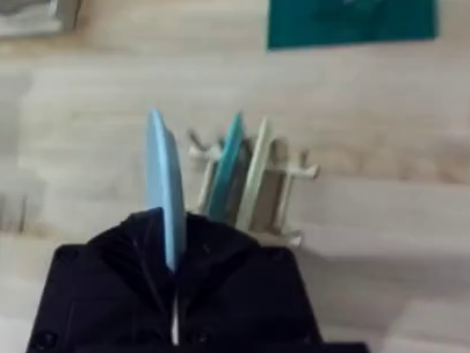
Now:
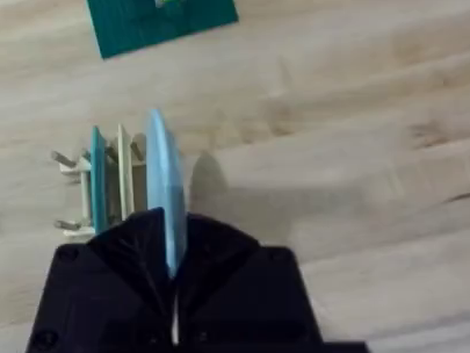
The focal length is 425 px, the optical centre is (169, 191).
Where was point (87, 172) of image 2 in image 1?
[215, 162]
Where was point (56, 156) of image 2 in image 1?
[190, 135]
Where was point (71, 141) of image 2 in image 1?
[209, 124]
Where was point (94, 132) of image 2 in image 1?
[235, 120]
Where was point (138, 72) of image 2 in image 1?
[300, 72]
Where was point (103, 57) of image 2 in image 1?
[269, 48]
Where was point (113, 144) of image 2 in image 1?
[251, 138]
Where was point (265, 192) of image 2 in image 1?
[407, 240]
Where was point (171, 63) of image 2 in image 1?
[339, 70]
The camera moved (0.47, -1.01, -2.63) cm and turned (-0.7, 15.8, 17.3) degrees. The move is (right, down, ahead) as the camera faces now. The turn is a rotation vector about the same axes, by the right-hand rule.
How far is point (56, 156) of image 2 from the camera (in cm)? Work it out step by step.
Same point in image 1: (190, 135)
Lens distortion: small
Without the rotation = (190, 135) rotated by (0.7, -15.8, -17.3) degrees = (54, 142)
Parallax in y = 142 - 156 = -14 px
Pixels from centre = 142 - 191 = -49 px
Depth = (focal length * move down - pixels from centre * move ahead) / parallax = (425 * (-1.01) - (-49) * (-2.63)) / (-14) = (-429.25 - 128.87) / (-14) = -558.12 / (-14) = 39.9 cm
